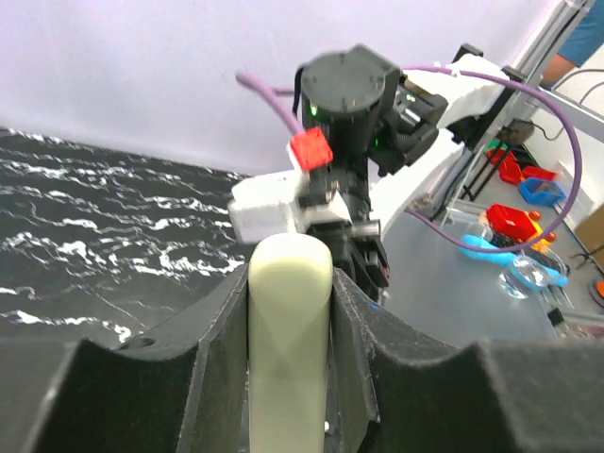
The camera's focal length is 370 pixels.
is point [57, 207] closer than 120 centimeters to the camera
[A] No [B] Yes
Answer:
B
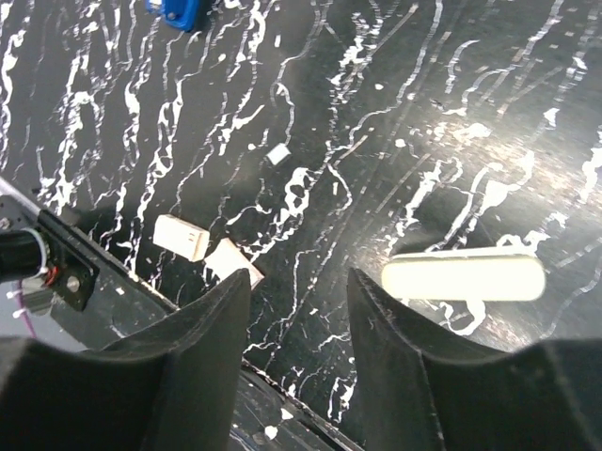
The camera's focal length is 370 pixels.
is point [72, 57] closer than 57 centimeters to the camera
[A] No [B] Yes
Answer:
B
